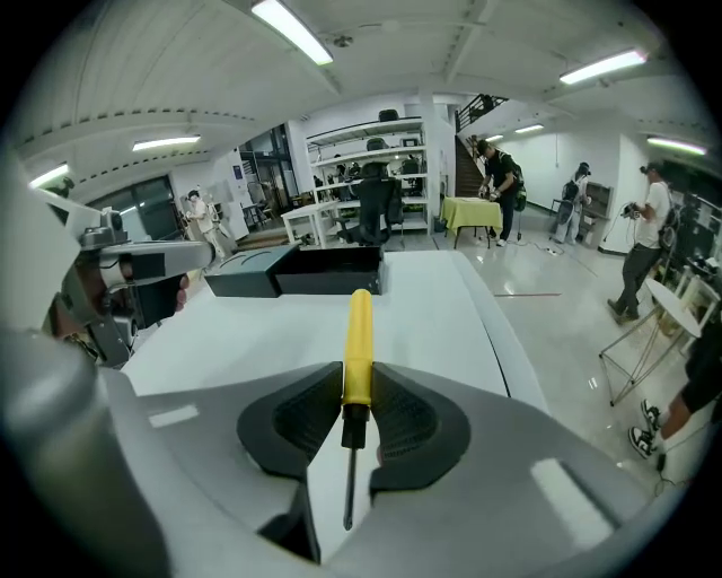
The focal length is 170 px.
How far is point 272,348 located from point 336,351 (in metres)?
0.11

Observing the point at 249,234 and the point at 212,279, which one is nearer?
the point at 212,279

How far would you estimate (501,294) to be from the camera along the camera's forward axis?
1.36m

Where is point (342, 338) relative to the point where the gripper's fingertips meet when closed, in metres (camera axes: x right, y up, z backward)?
(-0.016, -0.027, -0.138)

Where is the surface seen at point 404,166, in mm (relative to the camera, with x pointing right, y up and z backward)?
(758, 1913, -2414)

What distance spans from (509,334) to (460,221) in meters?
2.27

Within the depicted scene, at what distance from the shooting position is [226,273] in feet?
1.17

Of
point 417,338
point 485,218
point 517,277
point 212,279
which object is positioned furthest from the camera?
point 485,218

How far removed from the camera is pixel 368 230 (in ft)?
5.73

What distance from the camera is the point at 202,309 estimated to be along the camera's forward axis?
365 millimetres

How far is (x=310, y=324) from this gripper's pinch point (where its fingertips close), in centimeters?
18.5

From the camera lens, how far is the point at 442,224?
9.272 ft

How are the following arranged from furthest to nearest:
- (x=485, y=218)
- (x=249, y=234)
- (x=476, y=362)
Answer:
1. (x=249, y=234)
2. (x=485, y=218)
3. (x=476, y=362)

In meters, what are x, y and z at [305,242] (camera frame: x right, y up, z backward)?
(-1.071, 0.848, -3.333)

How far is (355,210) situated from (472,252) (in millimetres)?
2586

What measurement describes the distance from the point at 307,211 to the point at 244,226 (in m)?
3.79

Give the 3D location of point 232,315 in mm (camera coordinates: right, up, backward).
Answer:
(-277, -70, -327)

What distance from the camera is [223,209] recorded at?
3907 mm

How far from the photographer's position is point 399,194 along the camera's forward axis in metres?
2.02

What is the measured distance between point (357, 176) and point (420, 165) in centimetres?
115.9

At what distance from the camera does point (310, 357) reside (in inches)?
8.74

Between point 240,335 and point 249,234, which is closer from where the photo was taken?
point 240,335

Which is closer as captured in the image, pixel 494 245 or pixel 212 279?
pixel 212 279

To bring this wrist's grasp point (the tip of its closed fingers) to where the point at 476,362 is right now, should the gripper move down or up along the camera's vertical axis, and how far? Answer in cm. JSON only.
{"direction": "down", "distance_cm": 4.4}

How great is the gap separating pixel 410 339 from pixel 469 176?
676.1cm

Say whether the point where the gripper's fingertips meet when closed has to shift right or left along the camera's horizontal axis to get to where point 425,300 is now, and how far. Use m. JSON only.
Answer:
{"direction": "right", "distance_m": 0.125}

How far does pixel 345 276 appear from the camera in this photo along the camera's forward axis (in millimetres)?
301
